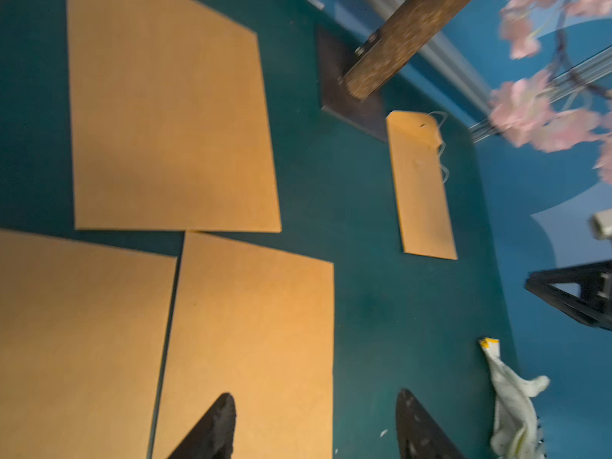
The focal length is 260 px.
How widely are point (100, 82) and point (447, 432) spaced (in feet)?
1.86

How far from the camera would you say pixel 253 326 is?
0.786 feet

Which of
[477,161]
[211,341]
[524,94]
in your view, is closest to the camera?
[211,341]

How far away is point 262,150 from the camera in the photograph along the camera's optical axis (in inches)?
11.61

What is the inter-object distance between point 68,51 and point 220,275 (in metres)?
0.20

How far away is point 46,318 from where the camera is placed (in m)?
0.17

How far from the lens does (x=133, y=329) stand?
0.19 meters

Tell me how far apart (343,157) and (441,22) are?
18.1 cm

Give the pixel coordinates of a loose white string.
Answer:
[446,175]

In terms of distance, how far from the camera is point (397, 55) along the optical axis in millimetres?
356

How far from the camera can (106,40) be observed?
23.3cm

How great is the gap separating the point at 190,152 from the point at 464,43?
0.55 meters

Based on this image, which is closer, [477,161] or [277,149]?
[277,149]

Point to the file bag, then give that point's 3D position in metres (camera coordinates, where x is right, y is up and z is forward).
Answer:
[420,198], at (0.212, 0.051, 0.469)

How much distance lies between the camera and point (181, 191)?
235 millimetres

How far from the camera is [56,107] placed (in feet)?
0.67

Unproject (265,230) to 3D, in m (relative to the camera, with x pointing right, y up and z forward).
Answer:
(-0.042, -0.003, 0.273)

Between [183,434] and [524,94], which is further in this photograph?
[524,94]

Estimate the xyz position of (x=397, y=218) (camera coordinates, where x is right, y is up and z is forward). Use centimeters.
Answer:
(14.9, 1.4, 41.4)
